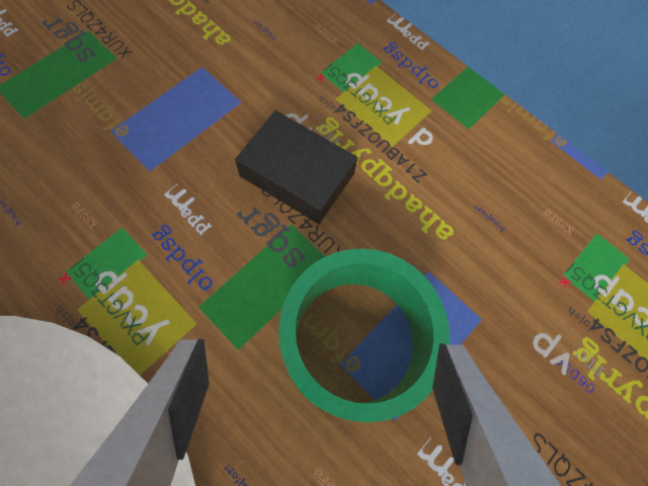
depth of the block at [296, 166]
Measure in millimeters. Return JSON.
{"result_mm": 297}

depth of point [516, 47]
Measure in millimeters. Return JSON.
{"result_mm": 1609}

depth of point [227, 232]
Measure in millimeters. Return JSON.
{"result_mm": 305}

depth of point [418, 81]
Measure in millimeters. Return JSON.
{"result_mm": 358}

depth of point [638, 450]
Measure in millimeters. Return JSON.
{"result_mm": 269}

depth of point [324, 103]
Measure in millimeters. Return JSON.
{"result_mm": 346}

At what distance from the camera does point [559, 187] appear? Measure in millimeters. Return JSON.
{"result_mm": 330}

Looking at this photo, what's the depth of point [72, 394]? Measure in millimeters. Return JSON.
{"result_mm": 254}

